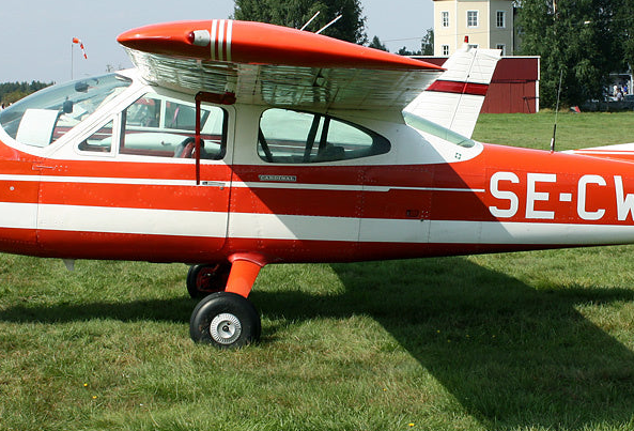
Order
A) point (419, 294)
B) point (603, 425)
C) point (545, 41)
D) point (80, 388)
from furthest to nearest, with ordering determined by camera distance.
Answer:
point (545, 41), point (419, 294), point (80, 388), point (603, 425)

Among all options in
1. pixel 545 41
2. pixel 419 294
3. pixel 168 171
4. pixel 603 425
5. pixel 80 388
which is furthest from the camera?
pixel 545 41

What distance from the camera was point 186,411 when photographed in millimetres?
4851

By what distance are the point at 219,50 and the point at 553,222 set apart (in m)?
3.42

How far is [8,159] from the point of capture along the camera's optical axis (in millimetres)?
6451

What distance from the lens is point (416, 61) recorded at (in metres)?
4.78

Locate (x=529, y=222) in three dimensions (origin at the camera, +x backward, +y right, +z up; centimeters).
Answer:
(-669, 169, -6)

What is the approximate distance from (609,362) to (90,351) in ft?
11.6

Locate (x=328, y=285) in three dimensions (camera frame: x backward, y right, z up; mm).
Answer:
(-8300, 123, -667)

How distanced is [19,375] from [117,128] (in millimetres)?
1900

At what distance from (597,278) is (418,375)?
3.60 m

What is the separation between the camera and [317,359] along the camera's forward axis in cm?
584

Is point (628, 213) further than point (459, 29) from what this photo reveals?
No

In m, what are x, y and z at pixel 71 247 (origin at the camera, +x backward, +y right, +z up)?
(-6.59, -1.82, -0.23)

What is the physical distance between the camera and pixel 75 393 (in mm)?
5266

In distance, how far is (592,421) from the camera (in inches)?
179

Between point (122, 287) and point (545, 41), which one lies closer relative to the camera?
point (122, 287)

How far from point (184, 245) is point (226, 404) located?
190 cm

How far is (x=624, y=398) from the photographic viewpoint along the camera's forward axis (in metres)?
4.90

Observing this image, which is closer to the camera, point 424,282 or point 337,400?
point 337,400

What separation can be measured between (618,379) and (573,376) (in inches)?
11.1

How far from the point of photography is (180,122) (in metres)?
6.49

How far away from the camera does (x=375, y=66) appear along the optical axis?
4.53 m
